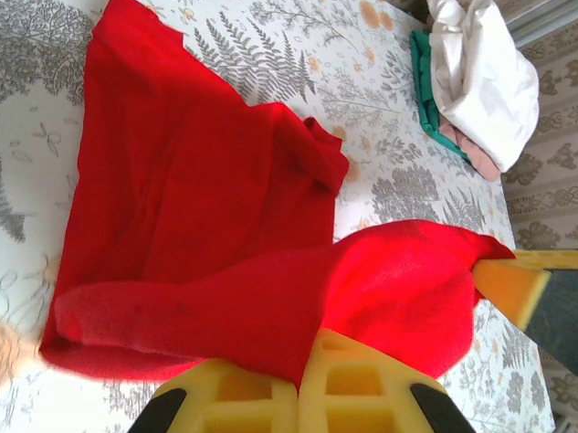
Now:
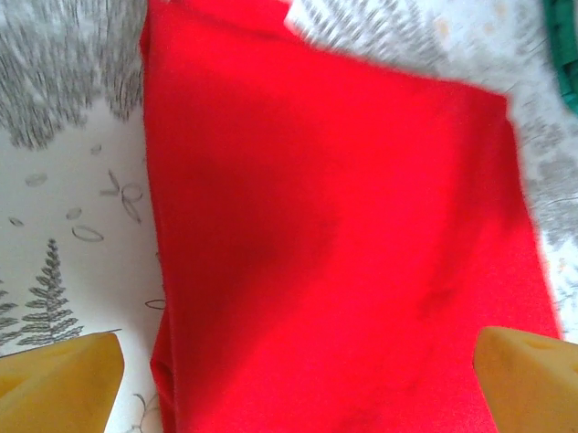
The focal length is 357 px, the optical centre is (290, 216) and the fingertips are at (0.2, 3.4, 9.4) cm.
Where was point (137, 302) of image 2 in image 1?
[50, 203]
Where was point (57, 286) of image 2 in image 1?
out of view
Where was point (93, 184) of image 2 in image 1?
[29, 129]
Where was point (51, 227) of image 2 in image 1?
out of view
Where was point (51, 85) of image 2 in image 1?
[8, 67]
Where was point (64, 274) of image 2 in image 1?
[4, 177]
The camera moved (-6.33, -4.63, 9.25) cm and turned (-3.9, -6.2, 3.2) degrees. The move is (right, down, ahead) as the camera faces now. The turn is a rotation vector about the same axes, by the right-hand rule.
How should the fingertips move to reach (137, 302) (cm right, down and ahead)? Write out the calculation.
Match in image 1: (50, 203)
Lens distortion: small
With the camera's turn undone = (50, 203) rotated by (3.9, 6.2, -3.2) degrees = (101, 192)
Shift in y = 192 - 302 = -110 px
Pixels from centre = 192 - 216 = -24 px
Depth = (focal length * move down - pixels from centre * move ahead) / shift = (357 * (-4.63) - (-24) * 9.25) / (-110) = (-1652.91 - (-222)) / (-110) = -1430.91 / (-110) = 13.0 cm
Right of the camera = (x - centre x) * depth / focal length = (137 - 290) * 13.0 / 357 = -5.6 cm
Down from the camera = (y - centre y) * depth / focal length = (302 - 216) * 13.0 / 357 = 3.1 cm
From the fingertips = (right, down, depth) - fingertips = (-5.6, 3.1, 13.0) - (0.2, 3.4, 9.4) = (-5.8, -0.3, 3.6) cm
Would closing now pinch that exact spot? no
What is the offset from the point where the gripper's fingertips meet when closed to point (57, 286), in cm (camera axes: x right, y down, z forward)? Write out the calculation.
Match in image 1: out of view, so can't triangulate
Depth by eye ~ 11.5 cm
Right of the camera = (x - centre x) * depth / focal length = (57 - 290) * 11.5 / 357 = -7.5 cm
Down from the camera = (y - centre y) * depth / focal length = (286 - 216) * 11.5 / 357 = 2.3 cm
From the fingertips = (right, down, depth) - fingertips = (-7.5, 2.3, 11.5) - (0.2, 3.4, 9.4) = (-7.7, -1.1, 2.1) cm
Would closing now pinch that exact spot? no
